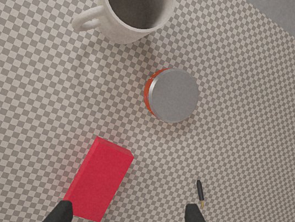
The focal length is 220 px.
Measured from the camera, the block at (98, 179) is 32.4 cm away.
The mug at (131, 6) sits 32.5 cm from the camera.
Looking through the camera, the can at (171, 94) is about 33.4 cm away.
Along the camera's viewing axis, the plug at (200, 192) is 41.1 cm out.
